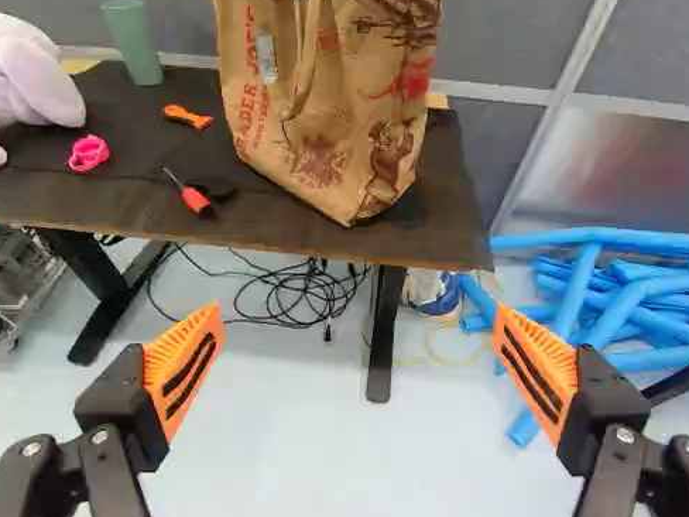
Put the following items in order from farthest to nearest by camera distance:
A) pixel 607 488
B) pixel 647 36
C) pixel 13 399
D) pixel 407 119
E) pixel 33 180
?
pixel 13 399, pixel 647 36, pixel 33 180, pixel 407 119, pixel 607 488

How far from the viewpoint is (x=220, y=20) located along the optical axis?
526 mm

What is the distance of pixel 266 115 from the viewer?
555 mm

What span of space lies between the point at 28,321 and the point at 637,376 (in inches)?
76.14

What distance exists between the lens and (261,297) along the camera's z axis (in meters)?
1.20

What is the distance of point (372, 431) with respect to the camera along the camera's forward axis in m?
0.93

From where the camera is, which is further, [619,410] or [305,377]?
[305,377]

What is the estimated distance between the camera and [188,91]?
844mm

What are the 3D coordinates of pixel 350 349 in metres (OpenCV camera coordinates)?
(0.022, 0.287, 1.077)

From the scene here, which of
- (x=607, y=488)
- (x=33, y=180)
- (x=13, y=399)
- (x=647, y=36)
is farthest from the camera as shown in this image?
(x=13, y=399)

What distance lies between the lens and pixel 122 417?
11.5 centimetres

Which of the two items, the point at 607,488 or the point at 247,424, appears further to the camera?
the point at 247,424

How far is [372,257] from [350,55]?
0.865 feet

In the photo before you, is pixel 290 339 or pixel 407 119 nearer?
pixel 407 119

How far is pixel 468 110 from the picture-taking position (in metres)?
0.93

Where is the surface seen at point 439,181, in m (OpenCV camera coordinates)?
(0.179, -0.144, 0.617)

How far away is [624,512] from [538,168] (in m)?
1.16

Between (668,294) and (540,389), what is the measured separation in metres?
1.35

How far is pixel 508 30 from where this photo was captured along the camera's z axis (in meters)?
0.80

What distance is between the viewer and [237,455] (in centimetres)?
89.5

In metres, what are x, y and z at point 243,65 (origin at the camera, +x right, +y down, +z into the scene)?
(-0.168, -0.322, 0.556)

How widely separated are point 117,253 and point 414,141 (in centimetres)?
126.6

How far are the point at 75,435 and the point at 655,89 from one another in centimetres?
180.4
